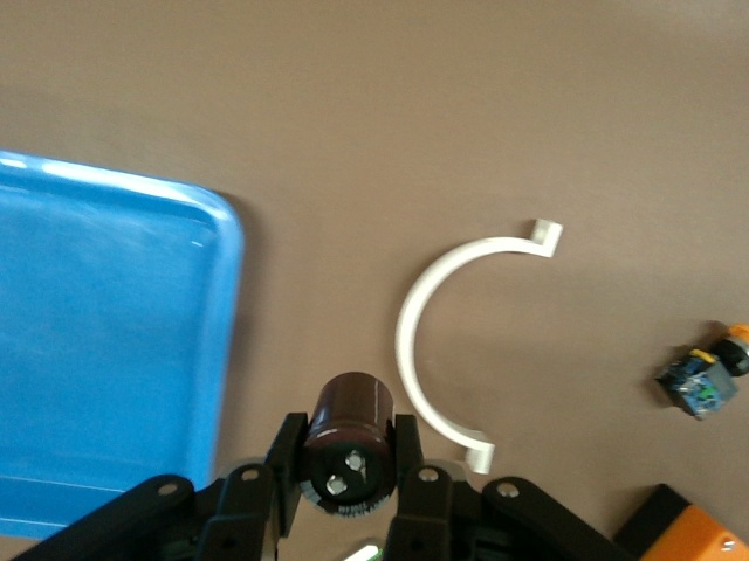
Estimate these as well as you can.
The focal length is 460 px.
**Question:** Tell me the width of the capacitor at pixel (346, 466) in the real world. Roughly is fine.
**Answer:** It's about 1 inch across.

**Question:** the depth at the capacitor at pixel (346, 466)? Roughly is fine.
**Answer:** The capacitor at pixel (346, 466) sits about 5 inches away.

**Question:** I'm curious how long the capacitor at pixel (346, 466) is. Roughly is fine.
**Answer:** Roughly 2 inches.

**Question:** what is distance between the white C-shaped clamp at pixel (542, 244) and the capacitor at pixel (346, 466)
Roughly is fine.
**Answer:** They're about 10 inches apart.

